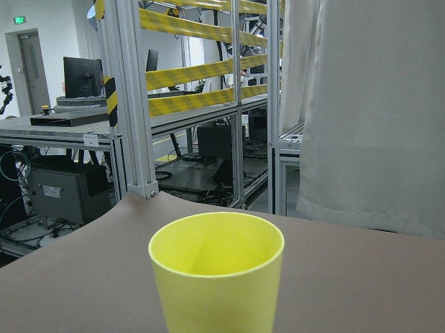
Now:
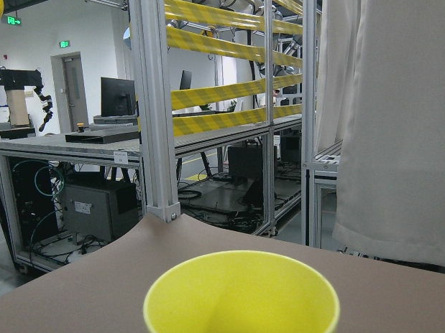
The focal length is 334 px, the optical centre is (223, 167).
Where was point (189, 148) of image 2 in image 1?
[160, 129]
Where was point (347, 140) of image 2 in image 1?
[308, 120]
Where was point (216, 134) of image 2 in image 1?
[187, 115]
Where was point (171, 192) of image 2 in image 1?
[149, 172]
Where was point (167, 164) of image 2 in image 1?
[144, 145]
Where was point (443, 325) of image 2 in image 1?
[373, 267]
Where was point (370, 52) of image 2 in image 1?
[329, 37]
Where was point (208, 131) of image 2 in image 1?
[177, 112]
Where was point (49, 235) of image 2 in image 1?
[17, 221]
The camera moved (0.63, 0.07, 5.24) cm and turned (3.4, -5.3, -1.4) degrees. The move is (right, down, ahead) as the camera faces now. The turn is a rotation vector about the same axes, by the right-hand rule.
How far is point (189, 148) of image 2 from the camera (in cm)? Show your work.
In image 1: (160, 129)
Lens distortion: small
Without the rotation = (160, 129) rotated by (-3.4, 5.3, 1.4) degrees = (192, 148)
Shift in x = 192 - 189 = 3 px, too small to triangulate
Depth by eye ≈ 149.1 cm
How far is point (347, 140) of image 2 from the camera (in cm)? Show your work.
In image 1: (308, 120)
Lens distortion: small
Without the rotation = (308, 120) rotated by (-3.4, 5.3, 1.4) degrees = (342, 142)
Shift in x = 342 - 347 = -5 px, too small to triangulate
Depth by eye ≈ 87.6 cm
